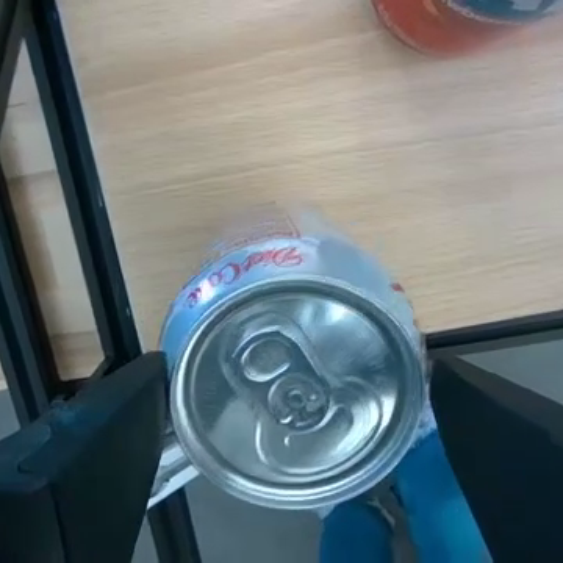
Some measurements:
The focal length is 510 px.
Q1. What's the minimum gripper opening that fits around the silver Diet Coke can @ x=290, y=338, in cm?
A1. Around 5.7 cm, I'd say.

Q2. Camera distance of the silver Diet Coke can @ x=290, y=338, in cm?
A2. Around 10.3 cm.

